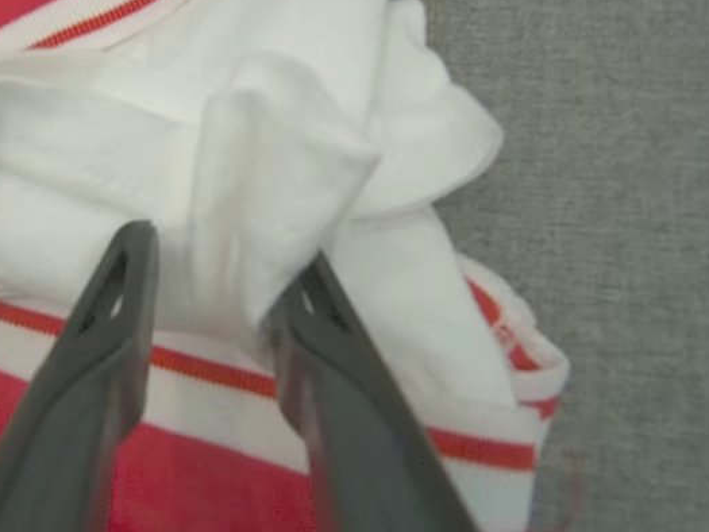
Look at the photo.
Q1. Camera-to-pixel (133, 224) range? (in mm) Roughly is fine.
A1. Pixel (133, 224) sits about 92 millimeters away.

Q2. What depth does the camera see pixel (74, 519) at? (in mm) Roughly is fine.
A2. 60 millimeters from the camera.

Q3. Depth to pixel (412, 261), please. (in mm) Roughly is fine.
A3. 107 millimeters, roughly.

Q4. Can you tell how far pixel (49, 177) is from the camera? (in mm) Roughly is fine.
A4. The camera is 98 millimeters from pixel (49, 177).

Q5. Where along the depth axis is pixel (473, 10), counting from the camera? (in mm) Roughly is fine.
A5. 143 millimeters, roughly.

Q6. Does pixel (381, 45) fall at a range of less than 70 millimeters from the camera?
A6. No.

